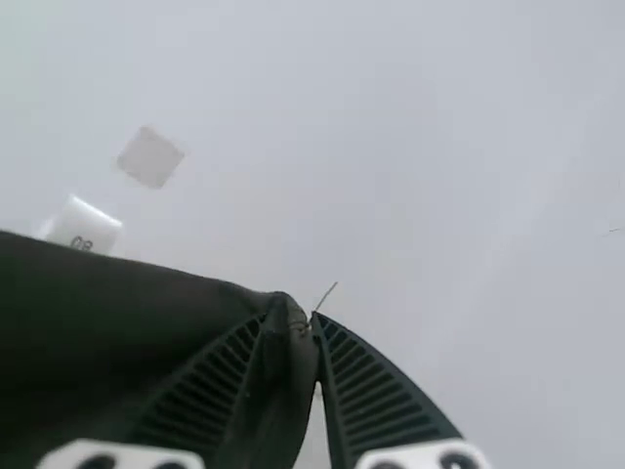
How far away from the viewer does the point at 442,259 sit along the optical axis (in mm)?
651

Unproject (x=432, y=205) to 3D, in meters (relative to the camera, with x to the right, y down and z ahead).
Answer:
(0.159, -0.042, 0.632)

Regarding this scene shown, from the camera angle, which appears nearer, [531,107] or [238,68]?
[238,68]

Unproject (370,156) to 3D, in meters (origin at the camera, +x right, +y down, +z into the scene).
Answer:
(0.067, -0.108, 0.605)

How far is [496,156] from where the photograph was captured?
0.64m

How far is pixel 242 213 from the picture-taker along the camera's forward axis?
58.1cm

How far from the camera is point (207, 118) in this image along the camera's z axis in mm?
554

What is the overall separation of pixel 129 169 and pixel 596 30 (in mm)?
671

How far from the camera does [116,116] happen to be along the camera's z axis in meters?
0.53

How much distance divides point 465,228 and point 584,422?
0.29 meters

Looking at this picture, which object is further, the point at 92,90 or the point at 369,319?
the point at 369,319

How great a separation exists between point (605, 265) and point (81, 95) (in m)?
0.71

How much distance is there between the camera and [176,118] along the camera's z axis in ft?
1.79

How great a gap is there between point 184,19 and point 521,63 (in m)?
0.46

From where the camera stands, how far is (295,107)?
0.58 metres

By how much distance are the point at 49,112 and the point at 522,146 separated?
0.62 metres

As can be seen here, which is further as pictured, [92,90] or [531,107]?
[531,107]

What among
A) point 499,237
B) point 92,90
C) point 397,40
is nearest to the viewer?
point 92,90

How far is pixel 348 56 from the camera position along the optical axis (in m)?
0.58

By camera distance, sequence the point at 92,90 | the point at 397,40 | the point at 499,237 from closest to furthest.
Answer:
the point at 92,90 < the point at 397,40 < the point at 499,237

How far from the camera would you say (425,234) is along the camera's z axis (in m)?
0.64

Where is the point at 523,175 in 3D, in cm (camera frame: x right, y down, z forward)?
(29.8, -8.8, 65.2)

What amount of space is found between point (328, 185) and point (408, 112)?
0.15 metres
